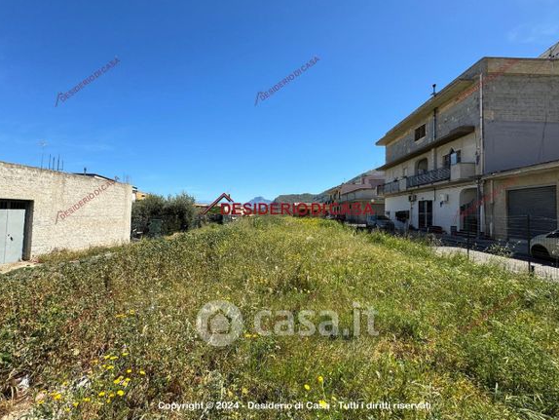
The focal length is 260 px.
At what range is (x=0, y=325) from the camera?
2511 mm

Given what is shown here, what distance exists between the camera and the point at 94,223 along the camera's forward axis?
48.1 ft

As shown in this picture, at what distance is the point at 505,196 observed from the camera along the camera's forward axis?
13.0 metres

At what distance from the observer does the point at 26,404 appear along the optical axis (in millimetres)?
2060

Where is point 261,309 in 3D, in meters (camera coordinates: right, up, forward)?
(-0.21, -1.22, 3.27)

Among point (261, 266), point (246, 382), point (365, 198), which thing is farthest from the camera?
point (365, 198)

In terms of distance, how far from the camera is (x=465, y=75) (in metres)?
15.9

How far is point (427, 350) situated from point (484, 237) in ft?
48.1

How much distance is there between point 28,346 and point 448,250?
10.1 metres

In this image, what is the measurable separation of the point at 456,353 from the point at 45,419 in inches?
133

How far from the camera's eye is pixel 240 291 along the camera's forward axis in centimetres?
385

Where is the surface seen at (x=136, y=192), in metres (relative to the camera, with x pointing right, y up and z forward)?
(-20.34, 2.55, 38.01)

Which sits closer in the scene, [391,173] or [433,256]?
[433,256]

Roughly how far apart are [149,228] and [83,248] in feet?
22.9

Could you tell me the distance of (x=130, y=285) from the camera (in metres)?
4.03

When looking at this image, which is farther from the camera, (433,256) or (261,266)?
(433,256)

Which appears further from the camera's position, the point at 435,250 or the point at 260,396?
the point at 435,250

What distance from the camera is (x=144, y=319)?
2702 millimetres

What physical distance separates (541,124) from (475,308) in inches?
659

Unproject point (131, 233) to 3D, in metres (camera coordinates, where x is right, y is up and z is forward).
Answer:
(-10.82, -1.70, 19.65)

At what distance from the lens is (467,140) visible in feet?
51.6

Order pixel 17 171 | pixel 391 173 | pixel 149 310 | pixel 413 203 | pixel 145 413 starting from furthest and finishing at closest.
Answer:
pixel 391 173
pixel 413 203
pixel 17 171
pixel 149 310
pixel 145 413

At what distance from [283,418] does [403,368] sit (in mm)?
1223
